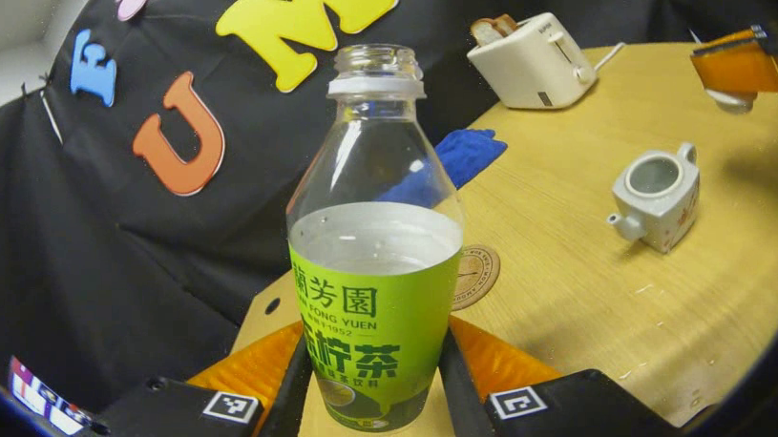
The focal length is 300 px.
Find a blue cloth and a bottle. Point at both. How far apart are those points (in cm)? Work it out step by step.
Blue cloth: pixel (467, 151), depth ≈ 53.7 cm
Bottle: pixel (373, 208), depth ≈ 8.6 cm
Difference across the image ≈ 20.4 cm
Depth difference = 53.7 - 8.6 = 45.1 cm
Distance = √(difference across the image² + depth difference²) = √(20.4² + 45.1²) = 49.5 cm
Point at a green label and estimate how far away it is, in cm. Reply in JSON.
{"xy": [373, 316], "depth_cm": 8.6}
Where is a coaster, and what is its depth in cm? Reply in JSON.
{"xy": [479, 259], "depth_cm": 30.8}
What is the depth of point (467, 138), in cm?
57.3
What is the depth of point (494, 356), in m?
0.094
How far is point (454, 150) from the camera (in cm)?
57.1
